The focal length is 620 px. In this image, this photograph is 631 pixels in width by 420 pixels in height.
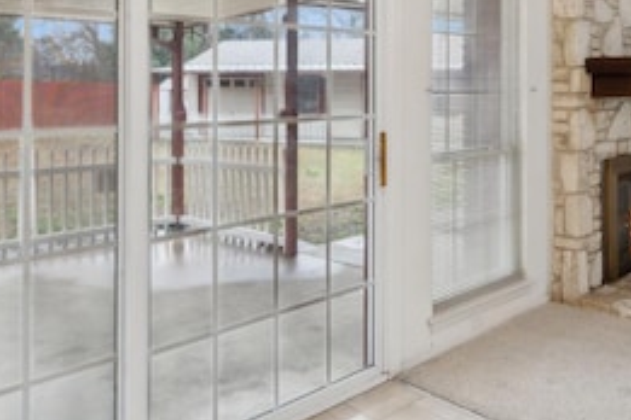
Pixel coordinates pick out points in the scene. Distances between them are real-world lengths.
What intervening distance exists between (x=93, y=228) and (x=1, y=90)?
0.56 metres

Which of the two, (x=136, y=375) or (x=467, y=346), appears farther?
(x=467, y=346)

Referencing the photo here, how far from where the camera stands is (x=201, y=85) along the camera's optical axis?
2.43 metres

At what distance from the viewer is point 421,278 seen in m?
3.35

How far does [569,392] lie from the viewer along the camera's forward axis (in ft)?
10.0

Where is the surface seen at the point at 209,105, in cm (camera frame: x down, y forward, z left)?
(-43, 246, 41)

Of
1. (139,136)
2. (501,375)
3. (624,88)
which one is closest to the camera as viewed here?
(139,136)

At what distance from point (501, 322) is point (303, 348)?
1483 millimetres

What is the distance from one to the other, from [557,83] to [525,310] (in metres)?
1.52

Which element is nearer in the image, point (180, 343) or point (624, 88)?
point (180, 343)

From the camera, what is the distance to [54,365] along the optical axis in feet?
7.63

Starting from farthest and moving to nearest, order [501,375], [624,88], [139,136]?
1. [624,88]
2. [501,375]
3. [139,136]

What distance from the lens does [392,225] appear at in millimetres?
3140

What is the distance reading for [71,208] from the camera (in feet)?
7.39

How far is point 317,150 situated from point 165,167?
0.73 meters

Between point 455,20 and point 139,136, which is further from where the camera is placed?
point 455,20

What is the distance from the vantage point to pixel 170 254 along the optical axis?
2500 mm

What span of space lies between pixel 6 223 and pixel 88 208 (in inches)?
9.9

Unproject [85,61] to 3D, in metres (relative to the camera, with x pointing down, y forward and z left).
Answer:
(-0.53, 2.19, 0.79)

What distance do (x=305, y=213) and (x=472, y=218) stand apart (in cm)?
145

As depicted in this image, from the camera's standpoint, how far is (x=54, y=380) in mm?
2336

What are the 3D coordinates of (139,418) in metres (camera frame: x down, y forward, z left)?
(0.71, 2.44, 0.61)

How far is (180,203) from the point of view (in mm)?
2479
